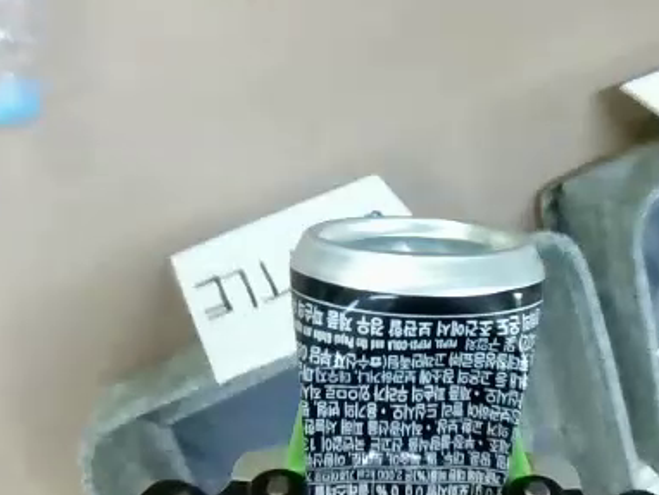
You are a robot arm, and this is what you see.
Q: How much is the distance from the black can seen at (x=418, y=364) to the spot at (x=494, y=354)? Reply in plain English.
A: Estimated: 0.5 inches.
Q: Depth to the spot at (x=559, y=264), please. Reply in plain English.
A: The camera is 13.2 inches from the spot at (x=559, y=264).
